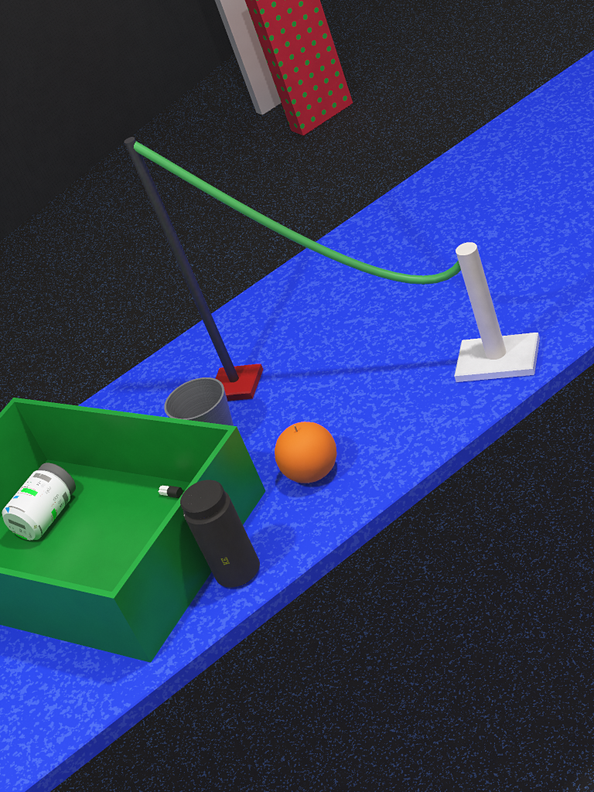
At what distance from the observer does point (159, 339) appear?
12.749ft

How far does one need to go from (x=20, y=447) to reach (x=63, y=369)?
1.885 metres

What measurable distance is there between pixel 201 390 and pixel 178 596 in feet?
1.135

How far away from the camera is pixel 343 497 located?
184.9 centimetres

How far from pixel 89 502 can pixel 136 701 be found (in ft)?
1.293

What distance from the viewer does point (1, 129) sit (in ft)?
14.876

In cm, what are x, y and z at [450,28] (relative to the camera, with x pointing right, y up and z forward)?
(52.3, 125.3, 479.7)

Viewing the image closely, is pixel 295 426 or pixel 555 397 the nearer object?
pixel 295 426

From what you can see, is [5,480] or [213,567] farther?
[5,480]

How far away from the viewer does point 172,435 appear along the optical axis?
1.907m

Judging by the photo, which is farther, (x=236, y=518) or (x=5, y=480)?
(x=5, y=480)

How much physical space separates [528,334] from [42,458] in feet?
2.422

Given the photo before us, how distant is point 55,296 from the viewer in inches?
167.05

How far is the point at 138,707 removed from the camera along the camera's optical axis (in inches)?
66.57

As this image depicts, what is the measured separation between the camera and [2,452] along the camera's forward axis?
79.98 inches

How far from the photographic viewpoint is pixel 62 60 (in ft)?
15.233

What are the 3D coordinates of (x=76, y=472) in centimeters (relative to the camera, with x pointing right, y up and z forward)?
(-32.4, -11.3, 206.4)
